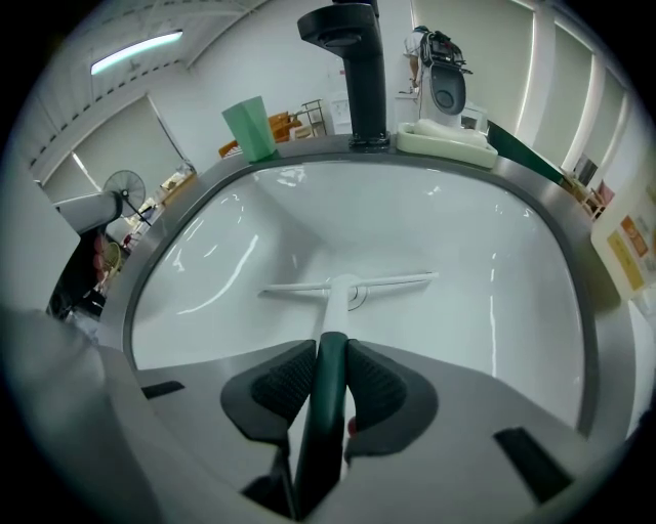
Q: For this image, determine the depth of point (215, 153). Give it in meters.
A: 3.025 m
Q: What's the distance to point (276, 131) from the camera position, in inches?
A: 77.7 in
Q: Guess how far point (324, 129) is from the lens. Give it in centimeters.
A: 229.5 cm
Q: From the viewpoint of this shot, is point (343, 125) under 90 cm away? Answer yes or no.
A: No
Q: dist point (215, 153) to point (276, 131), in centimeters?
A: 256.2 cm
